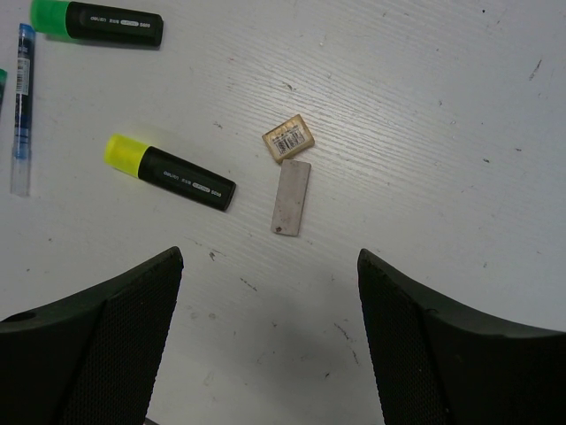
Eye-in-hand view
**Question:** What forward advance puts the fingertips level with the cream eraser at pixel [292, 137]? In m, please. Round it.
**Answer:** 0.12 metres or so.

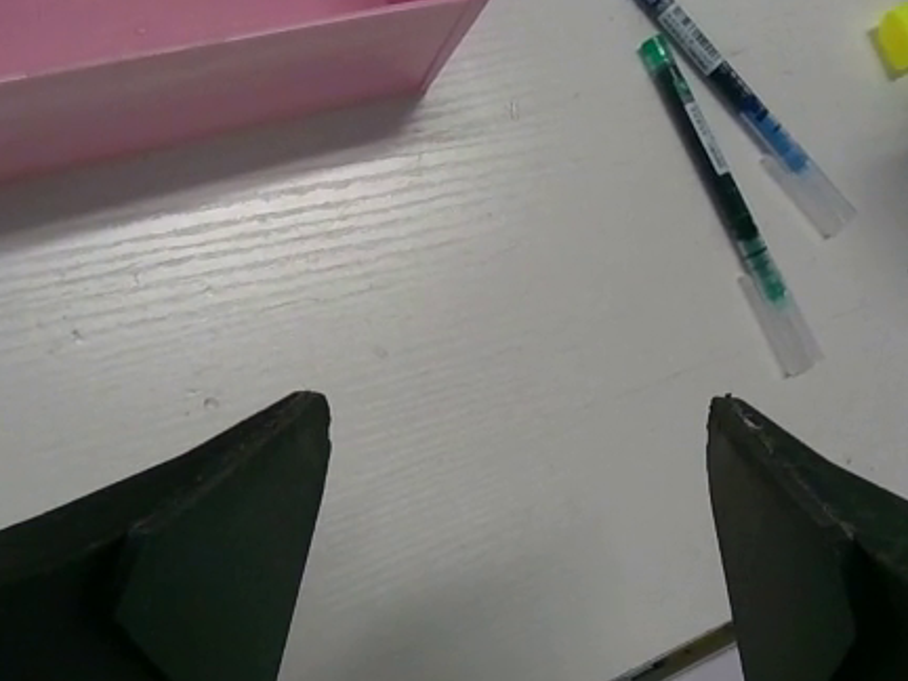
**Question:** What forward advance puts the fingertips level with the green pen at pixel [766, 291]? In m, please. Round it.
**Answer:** 0.13 metres or so.

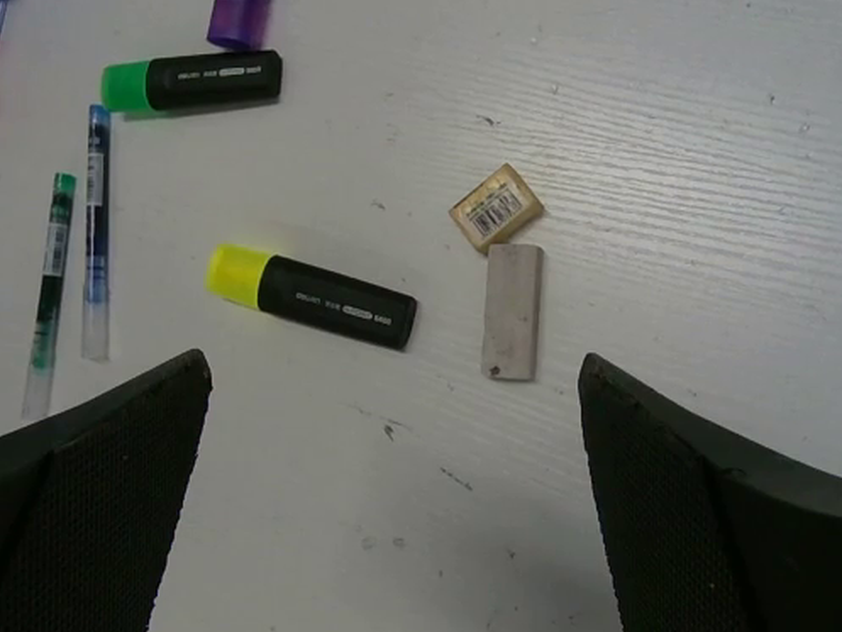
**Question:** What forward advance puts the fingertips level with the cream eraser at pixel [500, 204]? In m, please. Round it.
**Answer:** 0.12 metres or so.

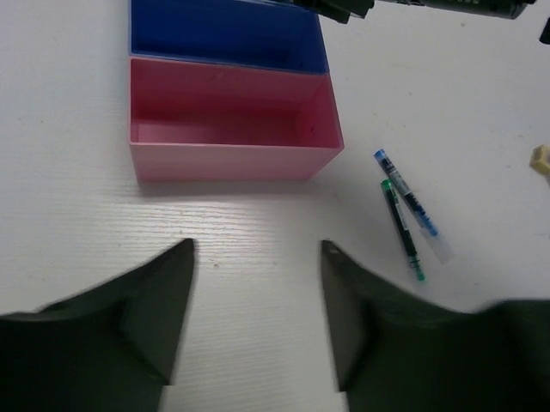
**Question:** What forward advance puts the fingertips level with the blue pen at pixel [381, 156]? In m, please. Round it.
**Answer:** 0.20 metres or so.

